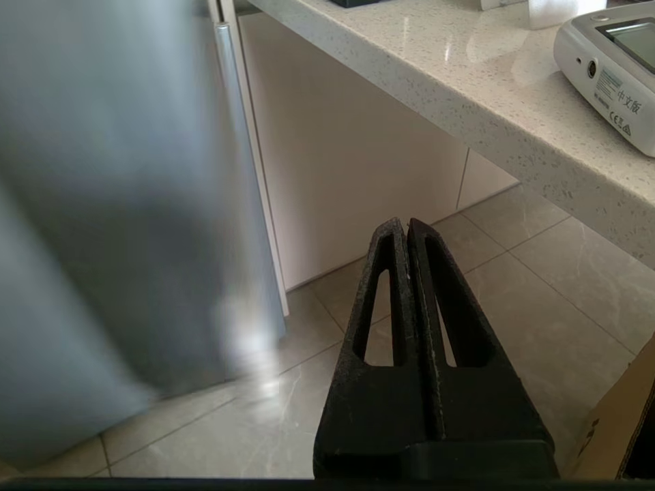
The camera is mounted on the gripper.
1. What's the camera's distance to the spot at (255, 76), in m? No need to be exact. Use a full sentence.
From the lens, the spot at (255, 76) is about 0.74 m away.
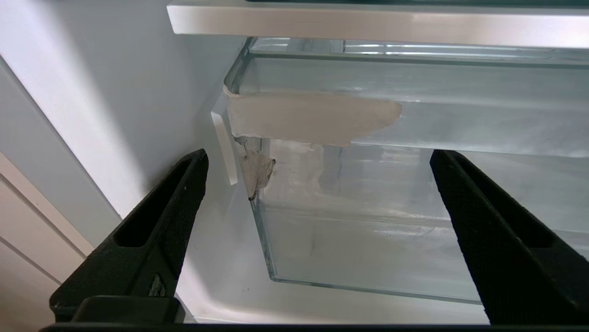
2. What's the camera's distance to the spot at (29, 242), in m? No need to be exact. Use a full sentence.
From the lens, the spot at (29, 242) is about 0.20 m away.
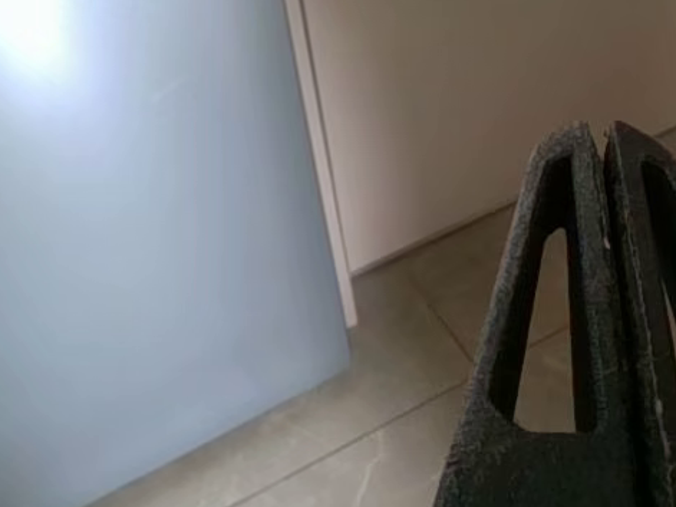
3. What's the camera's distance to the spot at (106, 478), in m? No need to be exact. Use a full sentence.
From the lens, the spot at (106, 478) is about 1.06 m away.
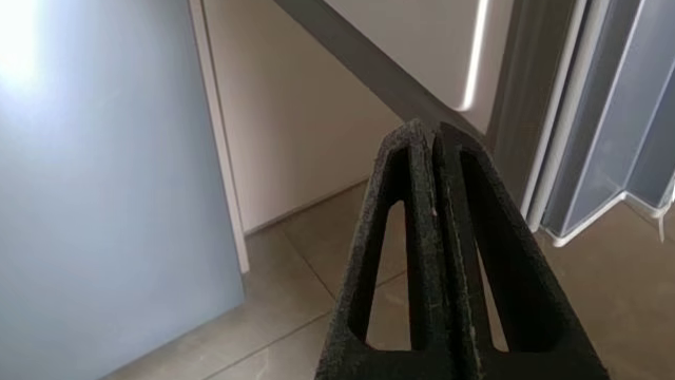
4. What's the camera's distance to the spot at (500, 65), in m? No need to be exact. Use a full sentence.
From the lens, the spot at (500, 65) is about 0.24 m away.
